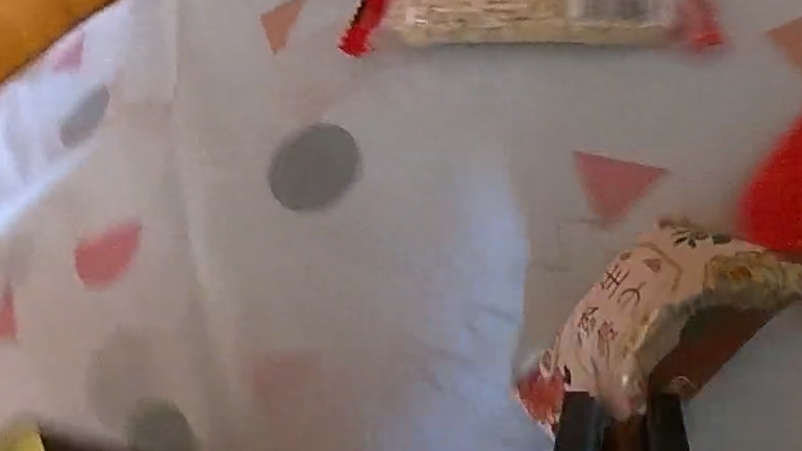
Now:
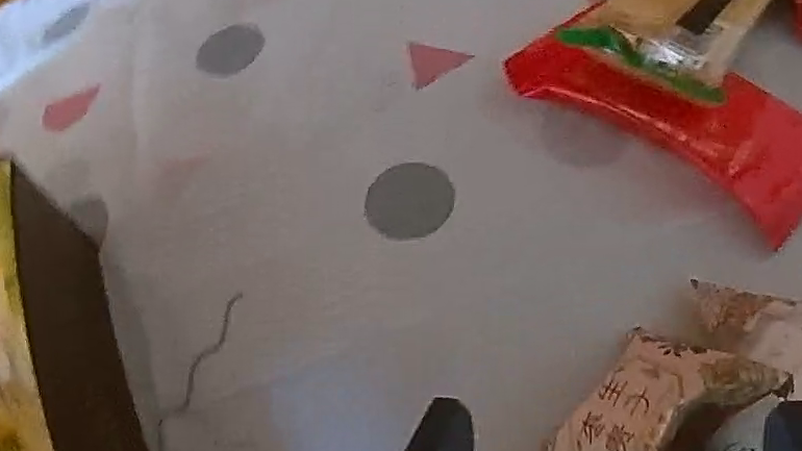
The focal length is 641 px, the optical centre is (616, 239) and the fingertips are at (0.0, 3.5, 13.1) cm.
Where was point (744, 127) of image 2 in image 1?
out of view
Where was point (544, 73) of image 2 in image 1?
[790, 221]
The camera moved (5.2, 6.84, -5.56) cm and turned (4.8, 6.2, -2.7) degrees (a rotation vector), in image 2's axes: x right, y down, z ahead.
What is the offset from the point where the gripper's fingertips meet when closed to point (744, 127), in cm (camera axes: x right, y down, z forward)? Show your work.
In image 1: out of view, so can't triangulate
Estimated depth ≈ 21.8 cm
Right of the camera ≈ 4.5 cm
Down from the camera ≈ -3.9 cm
Offset = (right, down, depth) − fingertips = (4.5, -3.9, 21.8) − (0.0, 3.5, 13.1) = (4.5, -7.4, 8.7) cm
Between the fingers? no
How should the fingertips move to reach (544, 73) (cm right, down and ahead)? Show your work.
In image 1: (790, 221)
Lens distortion: small
Corrected for the turn = (790, 221) rotated by (-4.8, -6.2, 2.7) degrees = (717, 281)
Shift in y = 281 − 73 = 208 px
Pixels from centre = 281 − 239 = 42 px
Depth = (focal length × move down − pixels from centre × move ahead) / shift = (641 × 6.84 − 42 × (-5.56)) / 208 = (4384.44 − (-233.52)) / 208 = 4617.96 / 208 = 22.2 cm
Right of the camera ≈ -2.6 cm
Down from the camera ≈ -5.9 cm
Offset = (right, down, depth) − fingertips = (-2.6, -5.9, 22.2) − (0.0, 3.5, 13.1) = (-2.6, -9.4, 9.1) cm
Between the fingers? no
